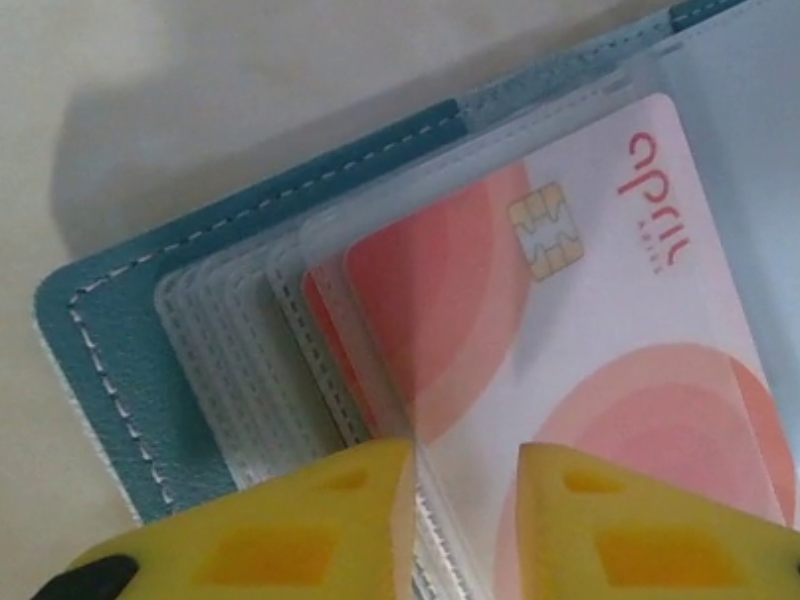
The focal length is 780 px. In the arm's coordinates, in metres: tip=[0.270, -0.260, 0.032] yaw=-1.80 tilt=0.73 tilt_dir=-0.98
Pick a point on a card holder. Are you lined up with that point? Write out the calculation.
Card holder: pixel (179, 319)
Spot straight below the gripper: (448, 471)
Gap right in the image ≈ -0.031 m
Gap up in the image ≈ 0.019 m
Image right, in the arm's axes = (cos(yaw), sin(yaw)) = (cos(-1.80), sin(-1.80)) = (-0.227, -0.974)
Image up, in the arm's axes = (-sin(yaw), cos(yaw)) = (0.974, -0.227)
Move = gap right * image right + gap up * image up = -0.031 * (-0.227, -0.974) + 0.019 * (0.974, -0.227) = (0.026, 0.026) m
Target = tip + move = (0.270, -0.260) + (0.026, 0.026) = (0.296, -0.234) m
Distance to move = sqrt(0.026^2 + 0.026^2) = 0.037 m
Lined up (within 0.02 m)? 0.037 >= 0.02, so no
